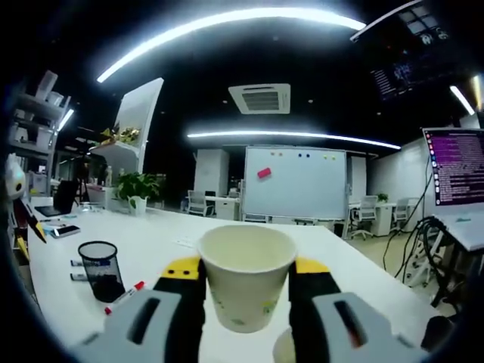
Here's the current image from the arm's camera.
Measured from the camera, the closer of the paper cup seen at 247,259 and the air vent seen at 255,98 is the paper cup.
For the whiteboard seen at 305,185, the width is 58.1 centimeters.
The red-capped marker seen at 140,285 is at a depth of 21.8 centimeters.
